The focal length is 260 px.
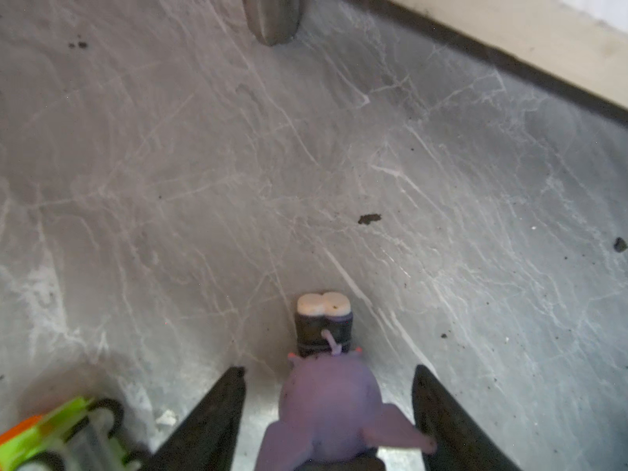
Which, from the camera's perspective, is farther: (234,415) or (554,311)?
(554,311)

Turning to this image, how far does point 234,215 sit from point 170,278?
3.6 centimetres

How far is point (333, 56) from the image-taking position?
0.387 ft

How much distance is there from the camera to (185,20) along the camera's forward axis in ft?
0.374

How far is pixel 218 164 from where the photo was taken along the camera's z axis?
0.114m

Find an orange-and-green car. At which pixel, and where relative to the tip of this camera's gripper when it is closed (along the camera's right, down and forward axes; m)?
(53, 436), offset (-0.087, 0.011, -0.005)

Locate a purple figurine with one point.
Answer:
(329,403)

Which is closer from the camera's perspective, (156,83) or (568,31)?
(568,31)

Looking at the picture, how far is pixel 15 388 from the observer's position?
10.9 centimetres

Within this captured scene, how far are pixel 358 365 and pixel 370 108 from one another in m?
0.101

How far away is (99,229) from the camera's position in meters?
0.111

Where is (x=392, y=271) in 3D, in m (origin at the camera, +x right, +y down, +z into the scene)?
(0.036, 0.015, 0.119)

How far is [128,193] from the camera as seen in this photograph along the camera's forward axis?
0.112 metres

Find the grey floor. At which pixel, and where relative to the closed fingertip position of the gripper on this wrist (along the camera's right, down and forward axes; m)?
(165,162), offset (-0.066, -0.078, 0.018)

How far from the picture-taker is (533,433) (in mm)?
123

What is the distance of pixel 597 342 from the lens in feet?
0.412

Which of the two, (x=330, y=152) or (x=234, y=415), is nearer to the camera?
(x=234, y=415)

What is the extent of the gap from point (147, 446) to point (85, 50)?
15.3 cm

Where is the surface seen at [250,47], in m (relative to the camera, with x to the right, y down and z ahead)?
(-0.028, -0.077, 0.116)

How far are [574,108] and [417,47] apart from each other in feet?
0.284
